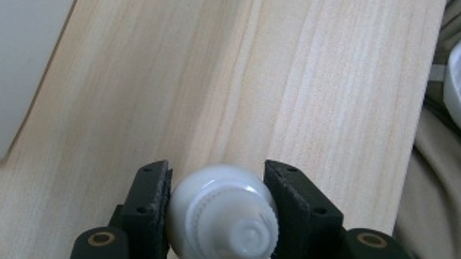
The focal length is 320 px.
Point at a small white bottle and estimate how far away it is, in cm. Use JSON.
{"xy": [221, 220], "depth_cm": 7.7}
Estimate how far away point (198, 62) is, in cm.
14.0
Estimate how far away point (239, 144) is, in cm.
13.7
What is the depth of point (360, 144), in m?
0.14
